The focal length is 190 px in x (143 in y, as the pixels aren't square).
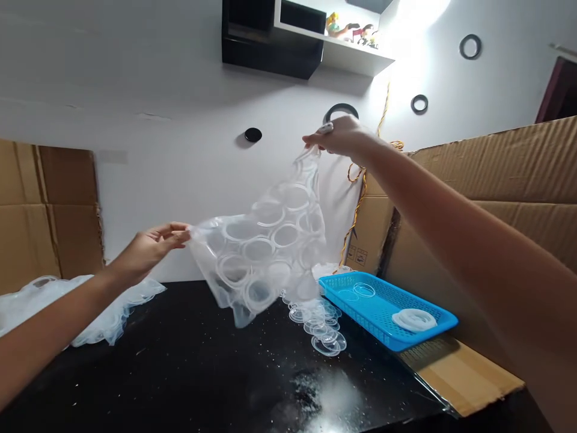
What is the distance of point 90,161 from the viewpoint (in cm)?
44.9

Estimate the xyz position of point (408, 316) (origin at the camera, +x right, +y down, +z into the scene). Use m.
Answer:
(0.298, 0.333, 0.493)

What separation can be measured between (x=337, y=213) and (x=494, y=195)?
1.306ft

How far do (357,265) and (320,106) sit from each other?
29.60 inches

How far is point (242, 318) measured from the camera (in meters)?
0.271

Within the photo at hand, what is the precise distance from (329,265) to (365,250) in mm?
148

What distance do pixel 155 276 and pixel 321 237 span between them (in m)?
0.607

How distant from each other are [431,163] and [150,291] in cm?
91.1

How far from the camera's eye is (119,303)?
423 millimetres

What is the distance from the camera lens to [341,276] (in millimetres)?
640

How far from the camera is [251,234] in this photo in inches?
12.65

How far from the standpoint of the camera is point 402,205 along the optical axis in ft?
0.645

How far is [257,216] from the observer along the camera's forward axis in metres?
0.318

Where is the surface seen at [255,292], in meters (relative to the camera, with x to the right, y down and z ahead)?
(-0.055, 0.167, 0.309)

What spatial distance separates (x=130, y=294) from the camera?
0.467 meters

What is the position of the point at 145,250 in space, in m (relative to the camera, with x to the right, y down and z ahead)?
(-0.165, 0.052, 0.204)

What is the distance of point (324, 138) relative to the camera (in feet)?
0.790

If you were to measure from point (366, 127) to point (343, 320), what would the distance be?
80.9 centimetres
